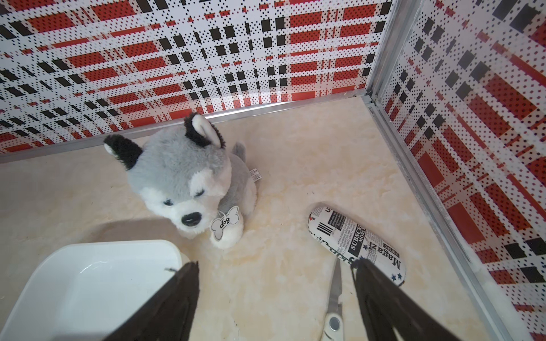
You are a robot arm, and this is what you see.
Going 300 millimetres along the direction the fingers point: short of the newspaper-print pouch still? no
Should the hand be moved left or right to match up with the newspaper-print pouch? right
